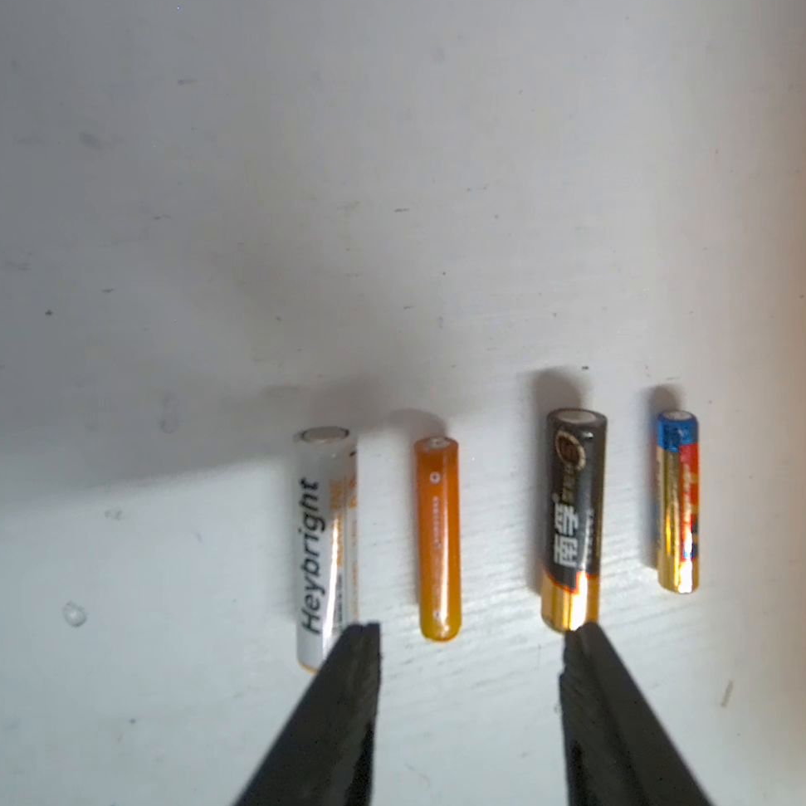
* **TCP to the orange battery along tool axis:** 0.031 m.
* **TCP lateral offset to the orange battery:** Left: 0.009 m.
